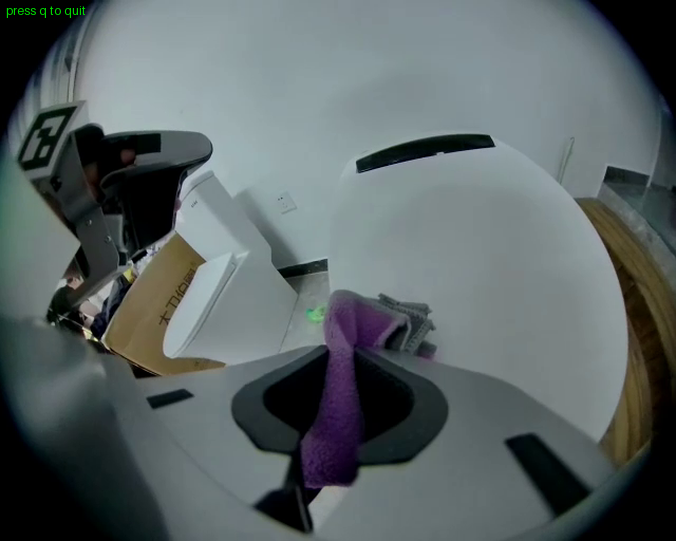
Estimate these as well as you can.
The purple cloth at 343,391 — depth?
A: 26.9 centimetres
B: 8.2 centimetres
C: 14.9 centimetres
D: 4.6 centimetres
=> B
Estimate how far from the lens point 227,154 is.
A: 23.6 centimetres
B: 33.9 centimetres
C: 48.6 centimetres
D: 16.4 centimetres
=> C
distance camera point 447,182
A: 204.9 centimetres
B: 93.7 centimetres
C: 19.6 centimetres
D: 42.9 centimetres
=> C
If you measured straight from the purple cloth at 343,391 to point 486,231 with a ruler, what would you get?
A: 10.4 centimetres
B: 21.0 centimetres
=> B
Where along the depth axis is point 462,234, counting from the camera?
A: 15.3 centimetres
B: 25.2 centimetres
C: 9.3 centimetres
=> A
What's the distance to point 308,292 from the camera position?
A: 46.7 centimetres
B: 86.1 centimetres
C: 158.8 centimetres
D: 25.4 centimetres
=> B
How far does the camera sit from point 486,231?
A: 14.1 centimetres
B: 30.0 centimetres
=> A
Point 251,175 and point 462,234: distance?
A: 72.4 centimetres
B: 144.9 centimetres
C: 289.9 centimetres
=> A
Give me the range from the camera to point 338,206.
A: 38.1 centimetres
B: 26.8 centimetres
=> B
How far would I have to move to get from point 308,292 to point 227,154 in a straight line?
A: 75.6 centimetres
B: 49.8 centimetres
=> A
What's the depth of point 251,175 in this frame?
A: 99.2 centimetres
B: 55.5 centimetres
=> B
